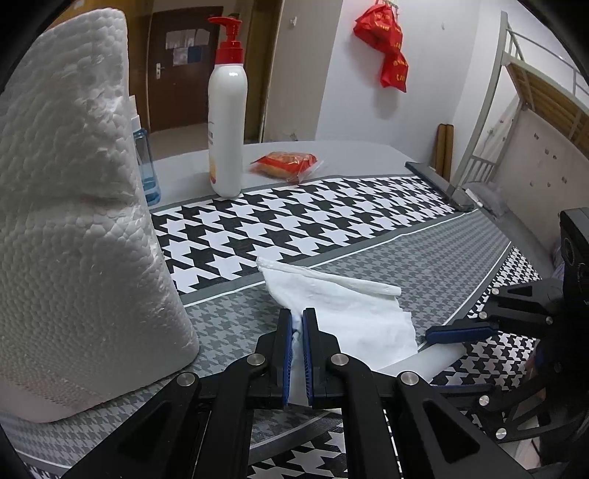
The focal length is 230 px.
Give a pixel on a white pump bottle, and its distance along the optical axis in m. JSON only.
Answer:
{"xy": [226, 122], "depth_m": 0.177}

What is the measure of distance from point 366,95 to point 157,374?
5.120 feet

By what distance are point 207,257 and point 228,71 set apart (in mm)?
172

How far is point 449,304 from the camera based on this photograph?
178mm

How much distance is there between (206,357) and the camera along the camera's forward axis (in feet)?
0.404

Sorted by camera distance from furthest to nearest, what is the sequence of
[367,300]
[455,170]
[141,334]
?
[455,170]
[367,300]
[141,334]

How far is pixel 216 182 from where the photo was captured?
0.734 feet

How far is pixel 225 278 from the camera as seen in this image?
6.58 inches

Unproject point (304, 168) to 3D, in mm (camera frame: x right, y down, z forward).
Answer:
(11, -113, 275)

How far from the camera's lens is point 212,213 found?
0.713 feet

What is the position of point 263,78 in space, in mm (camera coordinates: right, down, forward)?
(-359, -1979, 1927)

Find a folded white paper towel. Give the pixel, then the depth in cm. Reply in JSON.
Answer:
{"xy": [346, 309], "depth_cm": 15.0}

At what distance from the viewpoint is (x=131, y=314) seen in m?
0.062

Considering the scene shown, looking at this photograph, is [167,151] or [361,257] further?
[167,151]

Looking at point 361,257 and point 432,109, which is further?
point 432,109

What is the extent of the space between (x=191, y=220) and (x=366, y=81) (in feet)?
4.647

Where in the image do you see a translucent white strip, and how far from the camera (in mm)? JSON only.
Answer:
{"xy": [423, 359], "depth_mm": 131}

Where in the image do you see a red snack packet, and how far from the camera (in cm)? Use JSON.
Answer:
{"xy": [285, 164], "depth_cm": 27.3}

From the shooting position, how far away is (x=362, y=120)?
124.0 centimetres

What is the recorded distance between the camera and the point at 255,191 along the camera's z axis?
0.257 meters

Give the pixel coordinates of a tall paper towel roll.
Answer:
(74, 220)

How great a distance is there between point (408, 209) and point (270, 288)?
0.798 feet
